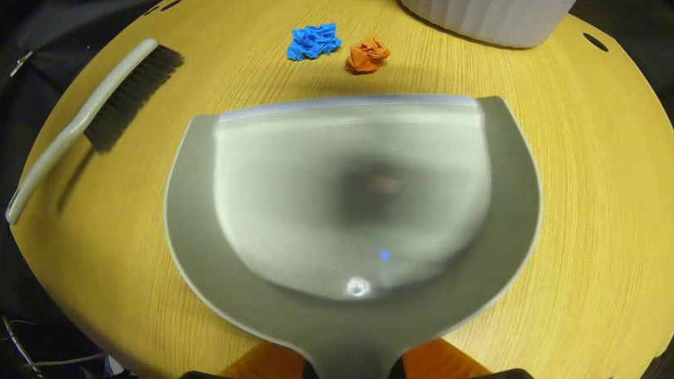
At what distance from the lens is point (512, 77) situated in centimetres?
18.5

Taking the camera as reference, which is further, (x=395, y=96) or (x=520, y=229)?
(x=395, y=96)

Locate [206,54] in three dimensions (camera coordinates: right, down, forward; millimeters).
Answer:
(-150, -176, 241)

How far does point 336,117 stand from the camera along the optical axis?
170 millimetres

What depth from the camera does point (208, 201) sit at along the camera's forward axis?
0.536 feet

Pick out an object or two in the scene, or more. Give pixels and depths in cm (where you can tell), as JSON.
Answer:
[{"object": "grey dustpan", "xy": [352, 197], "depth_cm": 16.0}, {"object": "orange scrap", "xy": [365, 54], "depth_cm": 18.6}, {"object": "small broom", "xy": [93, 119]}, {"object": "blue paper scrap", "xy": [314, 41], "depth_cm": 20.4}, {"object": "wooden desktop", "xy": [610, 173]}]

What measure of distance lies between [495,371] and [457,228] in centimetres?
11.2

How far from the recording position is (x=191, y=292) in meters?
0.149

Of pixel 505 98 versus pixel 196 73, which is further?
pixel 196 73

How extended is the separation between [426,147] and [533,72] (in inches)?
6.72

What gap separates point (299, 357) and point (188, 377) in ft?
0.162

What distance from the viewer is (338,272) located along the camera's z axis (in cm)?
14.5

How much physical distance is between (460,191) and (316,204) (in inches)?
3.47

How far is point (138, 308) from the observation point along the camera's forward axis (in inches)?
5.75

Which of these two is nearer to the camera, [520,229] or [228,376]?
[228,376]

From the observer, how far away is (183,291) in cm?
15.0

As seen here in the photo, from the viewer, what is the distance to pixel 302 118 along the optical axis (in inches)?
6.82

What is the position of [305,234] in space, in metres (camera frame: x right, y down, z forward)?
(-0.019, 0.030, 0.156)
